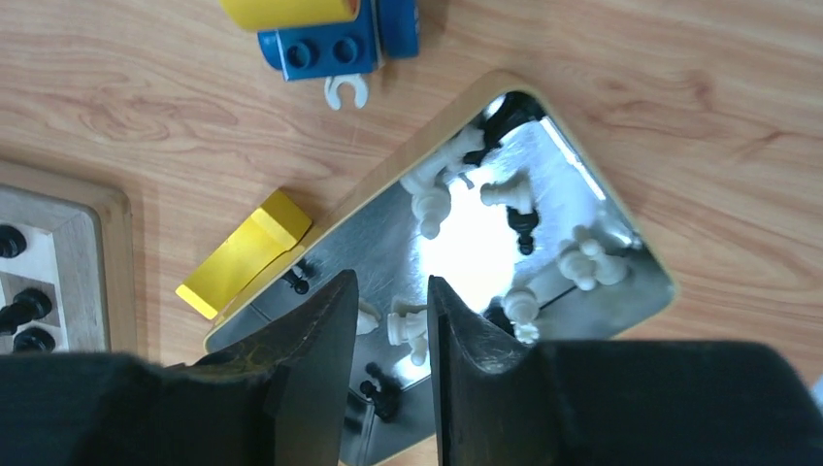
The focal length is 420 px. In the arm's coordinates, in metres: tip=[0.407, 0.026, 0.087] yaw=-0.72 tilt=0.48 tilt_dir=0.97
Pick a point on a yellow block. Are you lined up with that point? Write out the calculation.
Yellow block: at (267, 235)
Going straight down, the gripper lands at: (405, 212)
Offset right in the picture ≈ -0.070 m
Offset up in the picture ≈ -0.010 m
Picture right, in the arm's axes = (cos(yaw), sin(yaw)) = (cos(-0.72), sin(-0.72)) = (0.752, -0.659)
Picture up, in the arm's axes = (-sin(yaw), cos(yaw)) = (0.659, 0.752)
Move = offset right · picture right + offset up · picture up = -0.070 · (0.752, -0.659) + (-0.010) · (0.659, 0.752) = (-0.059, 0.039) m
New position = tip + move = (0.407, 0.026) + (-0.059, 0.039) = (0.348, 0.065) m
Length of the move = √((-0.059)² + 0.039²) = 0.071 m
Lined up (within 0.02 m)? 0.071 ≥ 0.02, so no
